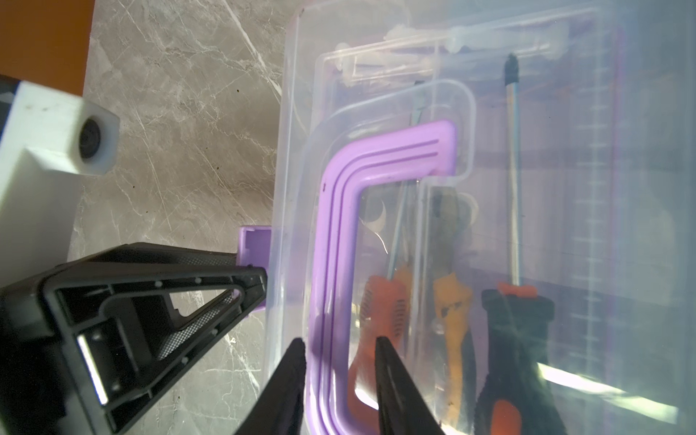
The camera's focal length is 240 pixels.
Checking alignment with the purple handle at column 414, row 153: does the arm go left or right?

It's right for the purple handle at column 414, row 153.

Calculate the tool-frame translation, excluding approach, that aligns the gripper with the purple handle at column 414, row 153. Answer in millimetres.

Go 29 millimetres to the right and 64 millimetres up.

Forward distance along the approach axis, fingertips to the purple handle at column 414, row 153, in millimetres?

The purple handle at column 414, row 153 is 28 millimetres ahead.

